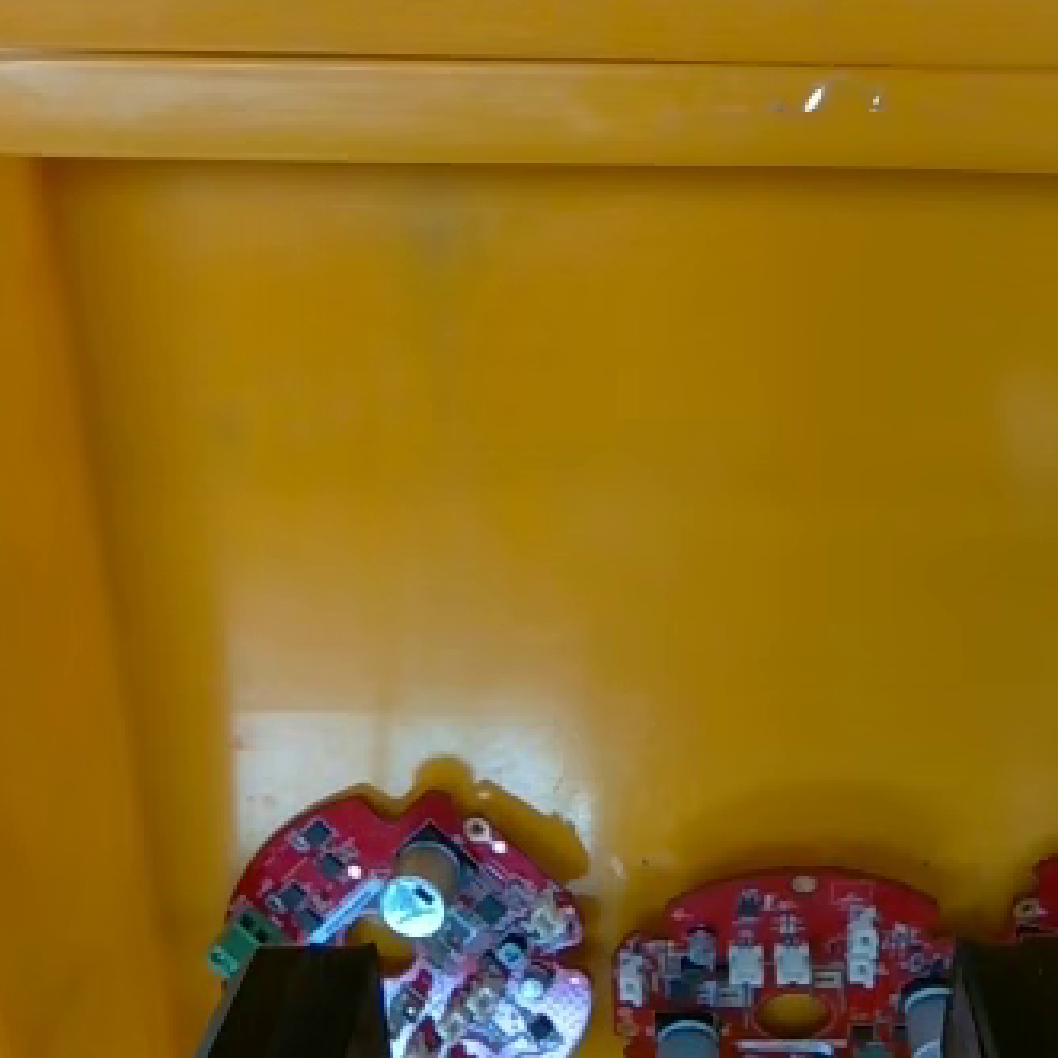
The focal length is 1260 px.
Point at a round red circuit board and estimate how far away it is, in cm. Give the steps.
Pixel: (490, 1005)
Endpoints: (275, 835), (564, 1056)
Size in pixels = √((564 − 275)² + (1056 − 835)²) = 364 px
True size ≈ 9.0 cm
Depth = focal length × true size / size in pixels = 1260 × 9.0 / 364 = 31.2 cm
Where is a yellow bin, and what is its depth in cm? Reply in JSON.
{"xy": [570, 196], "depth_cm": 25.3}
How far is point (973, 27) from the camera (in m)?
0.182
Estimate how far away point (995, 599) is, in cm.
28.5
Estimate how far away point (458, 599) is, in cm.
28.3
